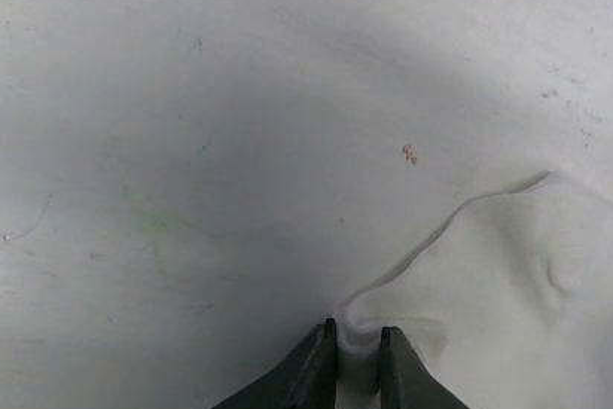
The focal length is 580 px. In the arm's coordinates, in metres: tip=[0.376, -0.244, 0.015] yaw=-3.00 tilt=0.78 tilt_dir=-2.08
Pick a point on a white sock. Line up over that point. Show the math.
White sock: pixel (586, 323)
Spot straight below the gripper: (351, 335)
Offset right in the image ~ 0.084 m
Offset up in the image ~ -0.011 m, after correcting for the viewing angle (in raw pixels, the point is above the landing spot)
Image right, in the arm's axes = (cos(yaw), sin(yaw)) = (cos(-3.00), sin(-3.00)) = (-0.990, -0.141)
Image up, in the arm's axes = (-sin(yaw), cos(yaw)) = (0.141, -0.990)
Move = offset right * image right + offset up * image up = 0.084 * (-0.990, -0.141) + (-0.011) * (0.141, -0.990) = (-0.085, -0.001) m
Goal = tip + move = (0.376, -0.244) + (-0.085, -0.001) = (0.291, -0.245) m
Length of the move = sqrt((-0.085)**2 + (-0.001)**2) = 0.085 m
Lined up before moving (within 0.02 m)? 0.085 >= 0.02, so no
